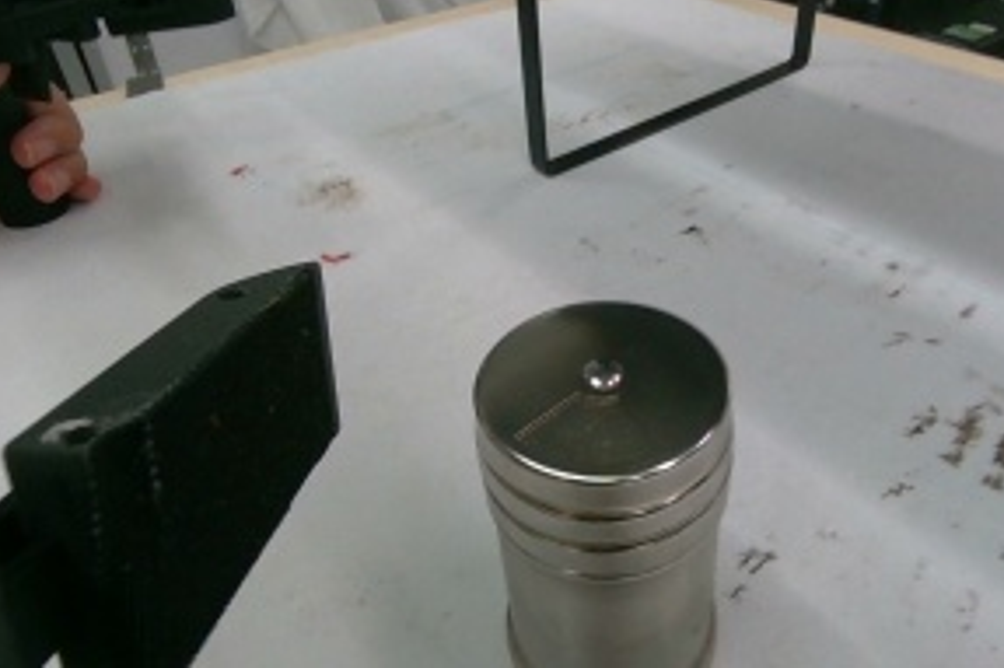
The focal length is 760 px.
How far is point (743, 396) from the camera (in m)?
0.225
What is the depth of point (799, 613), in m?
0.168
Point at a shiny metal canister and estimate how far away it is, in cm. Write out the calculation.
Location: (603, 386)
Edge pixels: (488, 486), (725, 486)
Apparent size = 725 − 488 = 237 px
Actual size ≈ 3.7 cm
Depth = focal length × actual size / apparent size = 760 × 3.7 / 237 = 11.9 cm
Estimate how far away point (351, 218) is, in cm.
31.2
